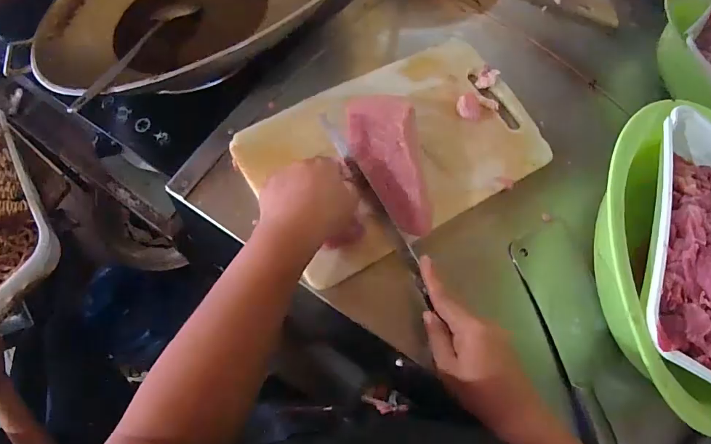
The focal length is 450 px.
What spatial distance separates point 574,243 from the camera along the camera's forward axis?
0.468 meters

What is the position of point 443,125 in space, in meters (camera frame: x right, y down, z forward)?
(0.098, -0.111, 0.492)

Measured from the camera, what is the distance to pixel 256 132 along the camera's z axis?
1.531 feet

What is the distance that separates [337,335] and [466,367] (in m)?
0.204

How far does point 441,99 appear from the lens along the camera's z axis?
506 millimetres

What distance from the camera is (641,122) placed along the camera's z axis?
393mm

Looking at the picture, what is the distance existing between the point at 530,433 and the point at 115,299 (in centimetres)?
88.3

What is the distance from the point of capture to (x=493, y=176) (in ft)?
1.550

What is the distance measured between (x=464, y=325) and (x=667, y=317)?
200mm

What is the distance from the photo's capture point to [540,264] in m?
0.453

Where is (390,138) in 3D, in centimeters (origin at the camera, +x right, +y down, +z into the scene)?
(3.4, -8.3, 43.6)

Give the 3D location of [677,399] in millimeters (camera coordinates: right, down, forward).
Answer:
(285, 137, 293)

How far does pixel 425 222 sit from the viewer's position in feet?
1.425

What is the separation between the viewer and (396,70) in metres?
0.514

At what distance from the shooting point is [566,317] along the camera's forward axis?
0.433 metres
